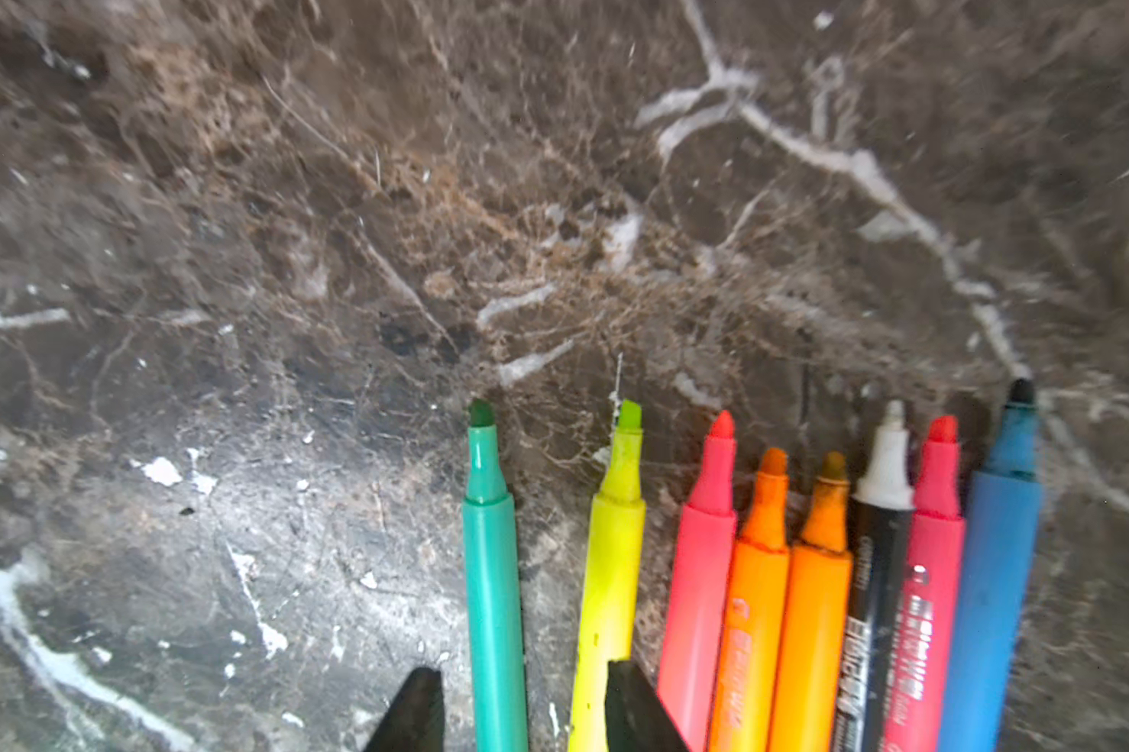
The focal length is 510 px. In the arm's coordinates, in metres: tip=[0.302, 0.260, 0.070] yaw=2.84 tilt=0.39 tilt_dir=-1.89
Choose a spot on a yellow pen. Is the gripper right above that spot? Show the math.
Yellow pen: at (607, 605)
Going straight down, the gripper lands at: (524, 578)
Gap right in the image ≈ 0.023 m
Gap up in the image ≈ -0.006 m
Image right, in the arm's axes = (cos(yaw), sin(yaw)) = (cos(2.84), sin(2.84)) = (-0.955, 0.297)
Image up, in the arm's axes = (-sin(yaw), cos(yaw)) = (-0.297, -0.955)
Move = gap right × image right + gap up × image up = 0.023 × (-0.955, 0.297) + (-0.006) × (-0.297, -0.955) = (-0.020, 0.013) m
Goal = tip + move = (0.302, 0.260) + (-0.020, 0.013) = (0.282, 0.273) m
Length of the move = √((-0.020)² + 0.013²) = 0.024 m
Lined up (within 0.02 m)? 0.024 ≥ 0.02, so no
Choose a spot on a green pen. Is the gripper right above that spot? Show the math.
Green pen: at (496, 620)
Going straight down, the gripper lands at: (524, 578)
Gap right in the image ≈ -0.008 m
Gap up in the image ≈ -0.009 m
Image right, in the arm's axes = (cos(yaw), sin(yaw)) = (cos(2.84), sin(2.84)) = (-0.955, 0.297)
Image up, in the arm's axes = (-sin(yaw), cos(yaw)) = (-0.297, -0.955)
Move = gap right × image right + gap up × image up = -0.008 × (-0.955, 0.297) + (-0.009) × (-0.297, -0.955) = (0.010, 0.006) m
Goal = tip + move = (0.302, 0.260) + (0.010, 0.006) = (0.312, 0.266) m
Length of the move = √(0.010² + 0.006²) = 0.012 m
Lined up (within 0.02 m)? 0.012 < 0.02, so yes
